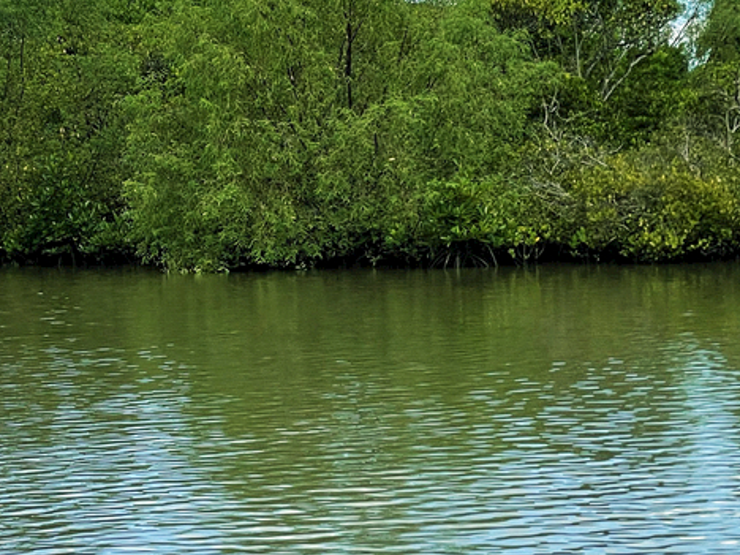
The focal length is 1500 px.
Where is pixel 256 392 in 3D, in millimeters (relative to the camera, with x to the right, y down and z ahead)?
(-1631, 1658, 21655)

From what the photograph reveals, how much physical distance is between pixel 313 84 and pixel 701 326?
67.2 ft

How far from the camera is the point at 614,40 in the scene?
75.0 meters

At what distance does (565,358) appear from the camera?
24.7m

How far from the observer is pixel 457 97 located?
152 ft

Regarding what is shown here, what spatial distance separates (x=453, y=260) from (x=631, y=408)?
98.4ft

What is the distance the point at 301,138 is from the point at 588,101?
13659 mm

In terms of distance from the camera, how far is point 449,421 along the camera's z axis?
18.7 meters

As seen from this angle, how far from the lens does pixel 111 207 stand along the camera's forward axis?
56.3m

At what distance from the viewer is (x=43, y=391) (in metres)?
22.4

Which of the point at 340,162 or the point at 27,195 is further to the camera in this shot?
the point at 27,195

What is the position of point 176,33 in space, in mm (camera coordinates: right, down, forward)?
(-6370, -8026, 48805)

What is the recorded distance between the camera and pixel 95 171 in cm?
5691

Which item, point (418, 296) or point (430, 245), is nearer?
point (418, 296)

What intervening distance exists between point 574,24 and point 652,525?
208 ft

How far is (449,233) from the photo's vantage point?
46.9 m

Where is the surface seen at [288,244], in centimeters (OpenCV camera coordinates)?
(-257, -105, 4732)

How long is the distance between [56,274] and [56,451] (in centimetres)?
3581

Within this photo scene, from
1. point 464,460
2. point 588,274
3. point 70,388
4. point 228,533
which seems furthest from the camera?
point 588,274

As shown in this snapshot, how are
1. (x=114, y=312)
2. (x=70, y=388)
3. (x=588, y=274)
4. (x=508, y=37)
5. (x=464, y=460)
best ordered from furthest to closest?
(x=508, y=37), (x=588, y=274), (x=114, y=312), (x=70, y=388), (x=464, y=460)

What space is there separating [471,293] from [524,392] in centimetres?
1739

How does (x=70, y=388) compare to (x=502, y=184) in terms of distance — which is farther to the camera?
(x=502, y=184)

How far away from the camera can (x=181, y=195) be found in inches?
1845
